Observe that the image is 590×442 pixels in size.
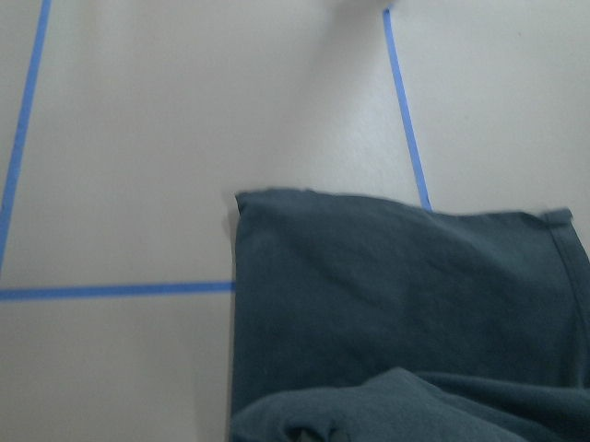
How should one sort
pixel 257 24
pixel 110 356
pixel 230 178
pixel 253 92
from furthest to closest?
pixel 257 24 > pixel 253 92 > pixel 230 178 > pixel 110 356

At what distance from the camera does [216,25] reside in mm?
513

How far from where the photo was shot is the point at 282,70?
0.50 metres

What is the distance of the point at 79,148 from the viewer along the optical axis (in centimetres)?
42.7

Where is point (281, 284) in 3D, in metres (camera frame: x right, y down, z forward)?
(-0.012, 0.055, 0.386)

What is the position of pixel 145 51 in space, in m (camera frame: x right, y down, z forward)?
(-0.170, -0.196, 0.485)

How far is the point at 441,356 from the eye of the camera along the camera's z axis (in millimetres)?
377

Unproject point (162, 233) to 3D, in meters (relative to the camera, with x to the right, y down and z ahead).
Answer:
(-0.125, 0.009, 0.404)

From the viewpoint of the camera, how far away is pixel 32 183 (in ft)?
1.33

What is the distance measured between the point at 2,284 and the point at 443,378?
38.8cm

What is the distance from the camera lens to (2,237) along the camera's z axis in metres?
0.38

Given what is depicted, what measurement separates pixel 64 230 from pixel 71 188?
0.04m

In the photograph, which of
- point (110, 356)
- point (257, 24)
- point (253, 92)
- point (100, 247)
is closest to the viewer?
point (110, 356)

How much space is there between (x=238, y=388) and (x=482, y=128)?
1.290ft

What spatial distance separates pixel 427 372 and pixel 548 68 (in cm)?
43.7

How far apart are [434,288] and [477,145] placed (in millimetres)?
191

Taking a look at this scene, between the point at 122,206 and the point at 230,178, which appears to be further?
the point at 230,178

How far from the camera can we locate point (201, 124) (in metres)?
0.46

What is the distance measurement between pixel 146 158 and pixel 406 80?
12.39 inches

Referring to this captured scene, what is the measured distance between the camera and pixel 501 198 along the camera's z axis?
467mm

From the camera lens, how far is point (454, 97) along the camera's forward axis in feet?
1.69

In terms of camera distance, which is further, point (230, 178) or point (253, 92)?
point (253, 92)

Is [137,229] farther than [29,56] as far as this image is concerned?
No
